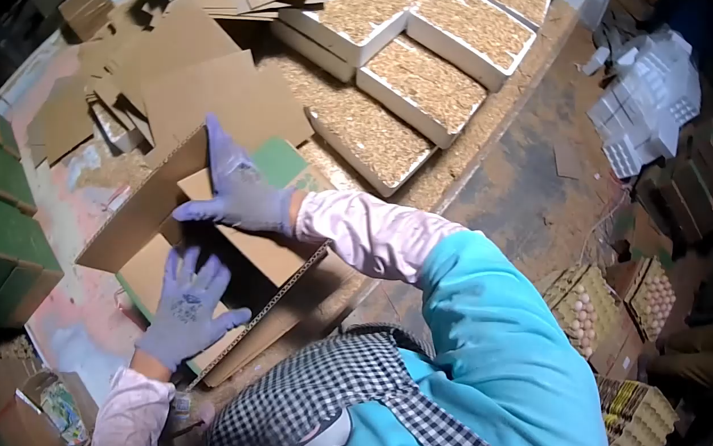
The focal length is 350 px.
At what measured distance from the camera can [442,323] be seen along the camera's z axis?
0.30m

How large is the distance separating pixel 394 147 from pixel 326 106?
0.16 m

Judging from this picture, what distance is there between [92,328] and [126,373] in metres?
0.44

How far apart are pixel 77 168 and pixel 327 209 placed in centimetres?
74.0

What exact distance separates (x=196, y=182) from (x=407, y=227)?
25.7cm

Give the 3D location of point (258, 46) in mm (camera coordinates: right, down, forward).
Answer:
(-216, -397, 696)

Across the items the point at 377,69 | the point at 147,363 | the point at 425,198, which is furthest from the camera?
the point at 425,198

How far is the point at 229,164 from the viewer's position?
0.39 meters

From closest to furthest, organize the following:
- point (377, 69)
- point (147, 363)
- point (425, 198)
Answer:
point (147, 363), point (377, 69), point (425, 198)

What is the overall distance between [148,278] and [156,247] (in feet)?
0.16

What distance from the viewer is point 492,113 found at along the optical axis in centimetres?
101.9

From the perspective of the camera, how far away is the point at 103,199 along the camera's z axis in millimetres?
661

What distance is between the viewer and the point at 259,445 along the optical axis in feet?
0.81

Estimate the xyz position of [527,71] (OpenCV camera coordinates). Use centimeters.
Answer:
(62.6, -51.8, 106.0)

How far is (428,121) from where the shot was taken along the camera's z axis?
682mm

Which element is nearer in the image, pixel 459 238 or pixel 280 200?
pixel 459 238

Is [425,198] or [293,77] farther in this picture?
[425,198]

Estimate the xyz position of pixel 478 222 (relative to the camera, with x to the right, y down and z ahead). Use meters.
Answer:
(0.554, 0.008, 1.530)

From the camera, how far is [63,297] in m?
0.59

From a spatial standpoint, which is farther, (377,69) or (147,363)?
(377,69)

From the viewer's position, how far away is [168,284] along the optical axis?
0.41 metres

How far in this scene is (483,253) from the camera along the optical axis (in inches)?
12.72

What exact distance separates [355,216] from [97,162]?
0.72 meters
